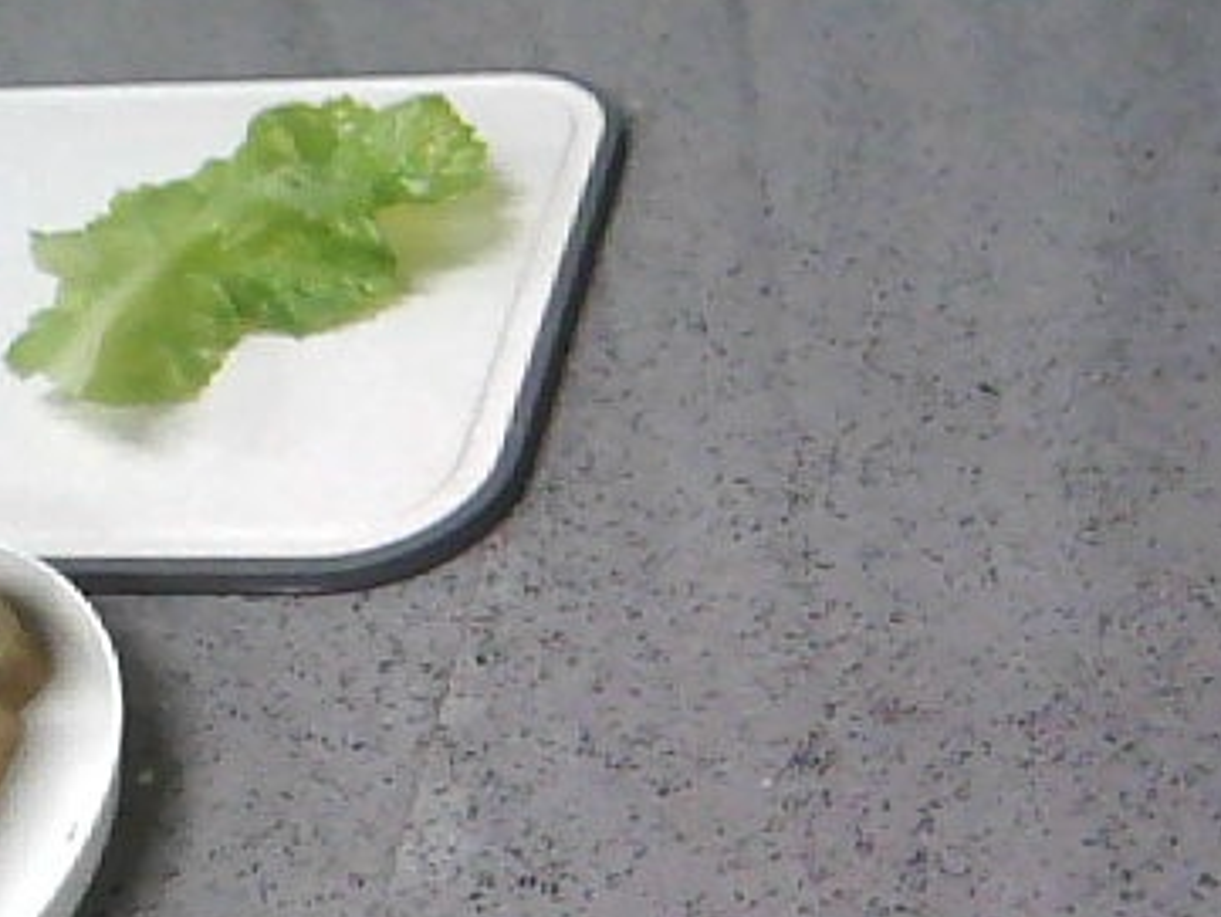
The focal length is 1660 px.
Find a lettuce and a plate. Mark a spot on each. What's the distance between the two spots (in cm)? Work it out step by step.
Lettuce: at (255, 245), depth ≈ 47.2 cm
Plate: at (15, 895), depth ≈ 33.9 cm
Gap across the image ≈ 16.5 cm
Depth gap = 47.2 - 33.9 = 13.3 cm
Straight-line distance = √(gap across the image² + depth gap²) = √(16.5² + 13.3²) = 21.2 cm
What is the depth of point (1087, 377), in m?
0.437
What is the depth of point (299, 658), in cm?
38.8
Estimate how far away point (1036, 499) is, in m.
0.405
